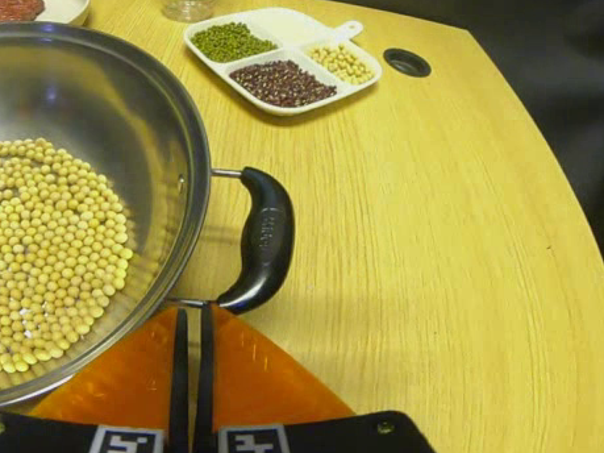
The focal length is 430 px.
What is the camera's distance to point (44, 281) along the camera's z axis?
0.178 metres

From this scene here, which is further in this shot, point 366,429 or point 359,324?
point 359,324

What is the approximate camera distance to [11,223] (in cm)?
19.0

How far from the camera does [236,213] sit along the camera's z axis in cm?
25.3

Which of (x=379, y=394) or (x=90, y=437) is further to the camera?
(x=379, y=394)

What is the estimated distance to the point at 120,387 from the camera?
94 millimetres

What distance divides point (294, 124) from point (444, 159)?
127mm

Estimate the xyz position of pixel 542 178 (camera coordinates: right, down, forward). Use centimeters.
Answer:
(22.7, -3.4, 34.7)

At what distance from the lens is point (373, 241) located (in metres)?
0.265

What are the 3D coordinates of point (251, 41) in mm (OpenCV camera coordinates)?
(-41, -194, 358)

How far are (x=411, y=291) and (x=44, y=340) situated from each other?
19.9 centimetres

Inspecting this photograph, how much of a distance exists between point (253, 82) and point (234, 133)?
61 mm

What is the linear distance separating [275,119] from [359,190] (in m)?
0.092

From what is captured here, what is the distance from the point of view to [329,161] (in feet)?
0.982

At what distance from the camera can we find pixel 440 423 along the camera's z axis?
203 mm

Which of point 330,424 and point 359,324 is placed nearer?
point 330,424

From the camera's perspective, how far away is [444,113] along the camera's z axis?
37.0 centimetres

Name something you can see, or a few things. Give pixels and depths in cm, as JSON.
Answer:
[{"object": "desk", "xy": [463, 249], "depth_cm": 27.8}]
